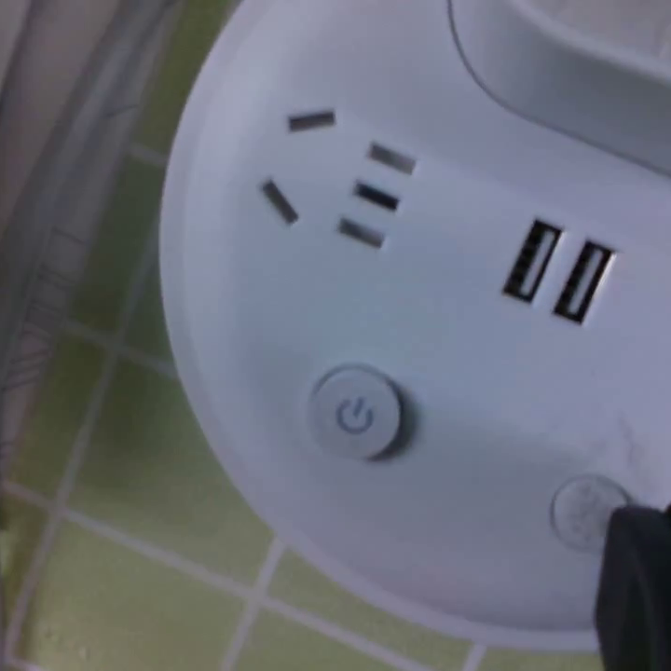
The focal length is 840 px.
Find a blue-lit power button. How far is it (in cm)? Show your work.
Position in the image: (356, 399)
Edge pixels: (308, 412), (400, 412)
Span in pixels = 400 - 308 = 92 px
Actual span ≈ 1.5 cm
Distance from the camera = focal length * actual span / span in pixels = 840 * 1.5 / 92 = 13.7 cm
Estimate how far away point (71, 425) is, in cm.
18.2
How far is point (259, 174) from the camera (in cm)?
13.7
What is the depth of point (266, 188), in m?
0.14
